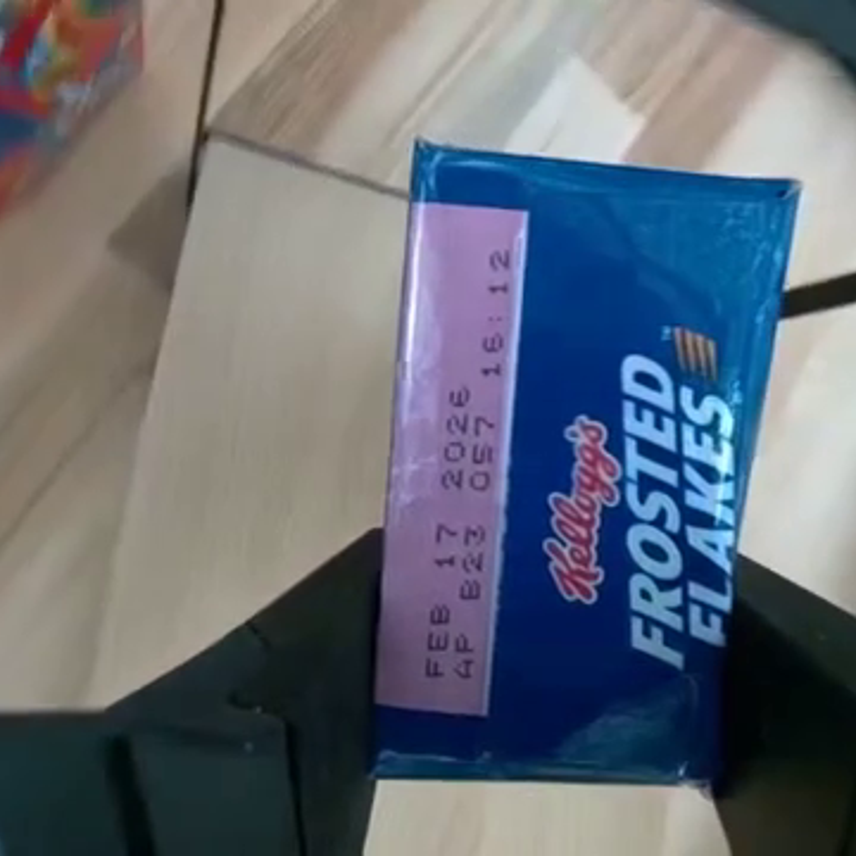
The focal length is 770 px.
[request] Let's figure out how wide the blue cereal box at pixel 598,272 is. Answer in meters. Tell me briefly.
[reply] The breadth of the blue cereal box at pixel 598,272 is about 0.037 meters.
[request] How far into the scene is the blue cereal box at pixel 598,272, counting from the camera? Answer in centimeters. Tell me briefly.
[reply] The blue cereal box at pixel 598,272 lies at roughly 8.0 centimeters from the camera.
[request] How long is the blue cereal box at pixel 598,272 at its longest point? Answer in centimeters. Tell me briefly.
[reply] The longest side of the blue cereal box at pixel 598,272 is approximately 6.4 centimeters.
